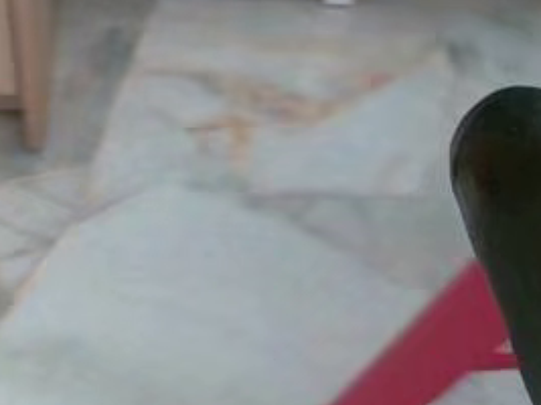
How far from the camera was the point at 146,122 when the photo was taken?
3.082 ft

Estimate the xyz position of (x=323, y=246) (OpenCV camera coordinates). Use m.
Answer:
(0.051, 0.044, 0.878)

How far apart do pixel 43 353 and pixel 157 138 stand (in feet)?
0.924

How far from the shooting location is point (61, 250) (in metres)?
0.824

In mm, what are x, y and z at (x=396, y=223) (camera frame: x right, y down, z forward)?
(130, 21, 908)

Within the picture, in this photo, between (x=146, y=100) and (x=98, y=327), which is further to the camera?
(x=146, y=100)

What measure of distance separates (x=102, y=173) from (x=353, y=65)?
0.355 m

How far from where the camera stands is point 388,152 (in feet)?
3.172

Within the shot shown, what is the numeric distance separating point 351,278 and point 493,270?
0.762 metres

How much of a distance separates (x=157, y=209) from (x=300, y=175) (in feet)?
0.548

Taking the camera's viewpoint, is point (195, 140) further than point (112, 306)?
Yes

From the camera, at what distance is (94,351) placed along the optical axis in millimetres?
770

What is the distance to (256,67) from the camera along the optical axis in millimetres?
1017

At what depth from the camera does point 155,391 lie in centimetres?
75.8

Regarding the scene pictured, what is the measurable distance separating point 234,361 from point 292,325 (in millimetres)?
70

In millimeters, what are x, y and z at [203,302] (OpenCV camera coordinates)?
(-67, 97, 818)

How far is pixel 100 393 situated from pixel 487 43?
67.6 centimetres

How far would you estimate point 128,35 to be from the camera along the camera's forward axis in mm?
1018

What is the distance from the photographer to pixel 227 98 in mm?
980

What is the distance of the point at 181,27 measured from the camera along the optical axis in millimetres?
1043
